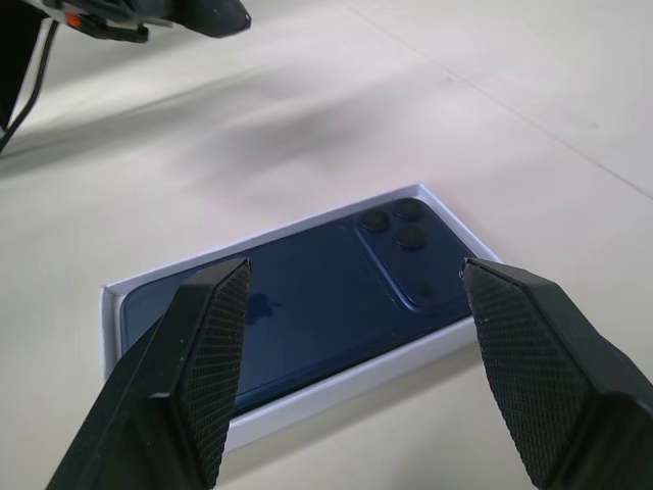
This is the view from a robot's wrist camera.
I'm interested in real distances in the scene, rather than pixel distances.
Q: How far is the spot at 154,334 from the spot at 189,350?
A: approximately 0.8 centimetres
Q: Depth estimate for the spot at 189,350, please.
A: approximately 6.3 centimetres
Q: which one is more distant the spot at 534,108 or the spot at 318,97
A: the spot at 318,97
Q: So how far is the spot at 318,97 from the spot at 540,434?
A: approximately 33.4 centimetres
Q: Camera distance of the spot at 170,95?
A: approximately 39.1 centimetres
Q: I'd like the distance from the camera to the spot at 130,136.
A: approximately 34.6 centimetres
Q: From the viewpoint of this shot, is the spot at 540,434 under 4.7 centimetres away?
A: no
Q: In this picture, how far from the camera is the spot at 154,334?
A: approximately 6.7 centimetres
